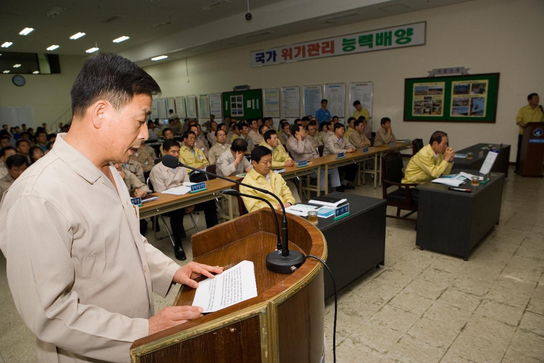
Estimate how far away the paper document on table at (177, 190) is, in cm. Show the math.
Edge pixels: (160, 192), (190, 189)
Actual size ≈ 31.6 cm
Size in the image = √((190 - 160)² + (192 - 189)²) = 30 px
Focal length ≈ 330 px
Depth = focal length × actual size / size in the image = 330 × 31.6 / 30 = 347.6 cm
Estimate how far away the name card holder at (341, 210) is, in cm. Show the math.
Edge pixels: (349, 203), (334, 220)
Actual size ≈ 17.2 cm
Size in the image = √((349 - 334)² + (220 - 203)²) = 23 px
Depth = focal length × actual size / size in the image = 330 × 17.2 / 23 = 246.8 cm
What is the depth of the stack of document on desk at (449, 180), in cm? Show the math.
Edge pixels: (431, 182), (466, 179)
Actual size ≈ 37.0 cm
Size in the image = √((466 - 431)² + (182 - 179)²) = 35 px
Depth = focal length × actual size / size in the image = 330 × 37.0 / 35 = 348.9 cm
